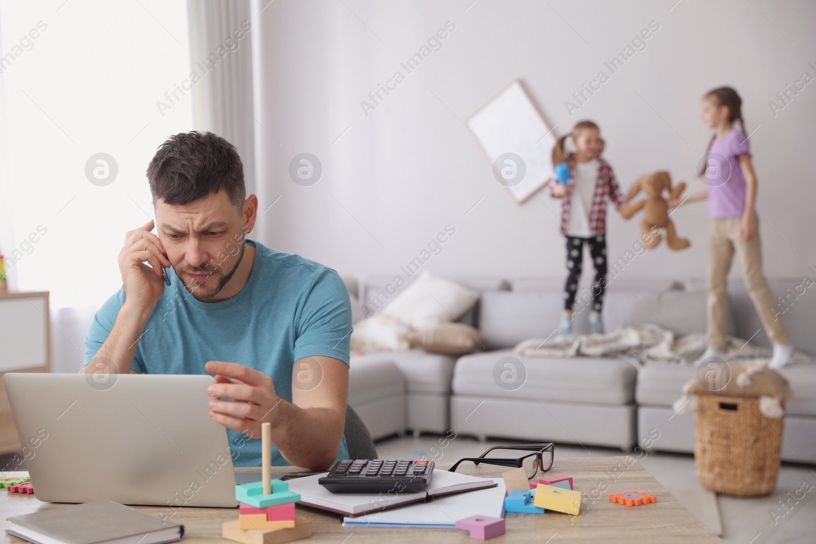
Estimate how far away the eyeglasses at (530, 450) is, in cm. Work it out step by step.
Opposite edges: (449, 468), (553, 461)
True span ≈ 16.0 cm
Span in pixels = √((553 - 449)² + (468 - 461)²) = 104 px
Focal length ≈ 710 px
Distance from the camera = focal length · true span / span in pixels = 710 · 16.0 / 104 = 109.2 cm
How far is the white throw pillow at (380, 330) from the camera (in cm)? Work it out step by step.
Opposite edges: (352, 333), (409, 330)
True span ≈ 31.3 cm
Span in pixels = √((409 - 352)² + (333 - 330)²) = 57 px
Distance from the camera = focal length · true span / span in pixels = 710 · 31.3 / 57 = 389.9 cm
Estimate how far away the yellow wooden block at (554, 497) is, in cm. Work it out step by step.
Opposite edges: (534, 495), (580, 504)
True span ≈ 5.8 cm
Span in pixels = √((580 - 534)² + (504 - 495)²) = 47 px
Distance from the camera = focal length · true span / span in pixels = 710 · 5.8 / 47 = 87.6 cm
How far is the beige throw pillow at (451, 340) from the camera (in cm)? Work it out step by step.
Opposite edges: (408, 335), (484, 340)
True span ≈ 39.2 cm
Span in pixels = √((484 - 408)² + (340 - 335)²) = 76 px
Distance from the camera = focal length · true span / span in pixels = 710 · 39.2 / 76 = 366.2 cm
